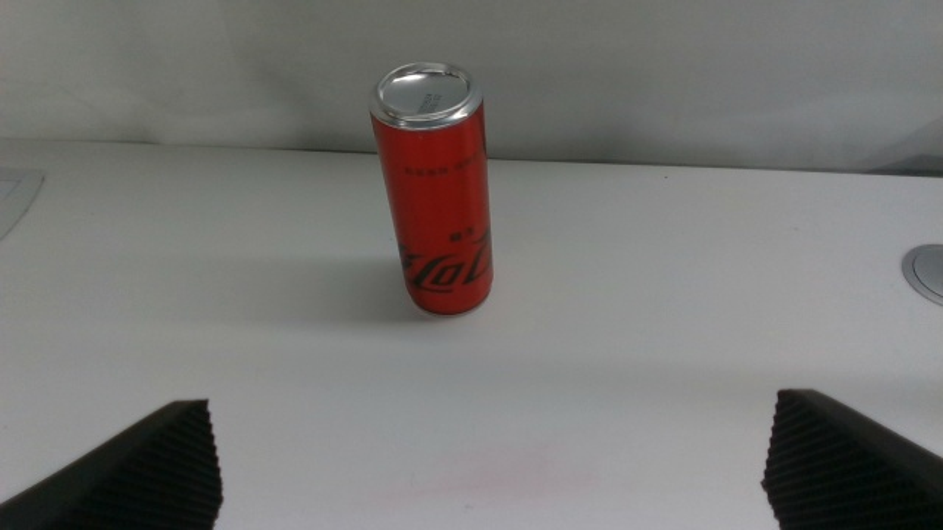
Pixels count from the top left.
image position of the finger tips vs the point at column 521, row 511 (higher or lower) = higher
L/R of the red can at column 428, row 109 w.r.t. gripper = left
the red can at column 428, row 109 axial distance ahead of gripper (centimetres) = 22.8
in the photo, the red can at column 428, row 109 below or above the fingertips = above
